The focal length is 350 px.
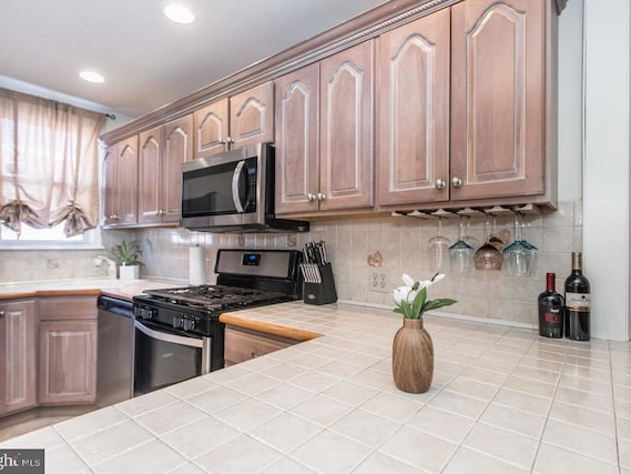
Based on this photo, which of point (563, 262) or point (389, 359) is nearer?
point (389, 359)

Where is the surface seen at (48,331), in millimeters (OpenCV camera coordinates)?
(-1877, 662, 2509)

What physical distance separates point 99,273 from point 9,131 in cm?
134

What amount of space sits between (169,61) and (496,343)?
8.38ft

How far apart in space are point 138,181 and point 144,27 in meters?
1.28

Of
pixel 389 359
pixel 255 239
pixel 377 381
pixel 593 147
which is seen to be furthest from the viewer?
pixel 255 239

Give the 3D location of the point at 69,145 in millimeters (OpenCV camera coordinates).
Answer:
(-2131, -788, 3089)

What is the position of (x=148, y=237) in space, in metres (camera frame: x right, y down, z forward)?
(-1.63, 0.00, 3.46)

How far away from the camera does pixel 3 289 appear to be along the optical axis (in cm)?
255

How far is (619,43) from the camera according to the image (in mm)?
1274

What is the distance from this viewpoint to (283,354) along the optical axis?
112cm

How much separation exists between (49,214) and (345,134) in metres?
2.69

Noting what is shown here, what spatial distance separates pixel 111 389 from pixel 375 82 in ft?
8.39

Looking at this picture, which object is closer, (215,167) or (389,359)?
(389,359)

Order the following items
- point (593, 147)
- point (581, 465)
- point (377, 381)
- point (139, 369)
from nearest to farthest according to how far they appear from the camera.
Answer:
point (581, 465) → point (377, 381) → point (593, 147) → point (139, 369)

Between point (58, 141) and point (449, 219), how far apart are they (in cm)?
321

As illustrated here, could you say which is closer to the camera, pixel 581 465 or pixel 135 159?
pixel 581 465

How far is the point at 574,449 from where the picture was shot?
596mm

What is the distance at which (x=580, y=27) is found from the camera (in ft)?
4.46

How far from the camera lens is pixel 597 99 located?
130 cm

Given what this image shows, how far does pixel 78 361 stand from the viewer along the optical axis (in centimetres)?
257

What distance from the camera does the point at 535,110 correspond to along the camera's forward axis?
1.19m

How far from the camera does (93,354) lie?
8.52 ft
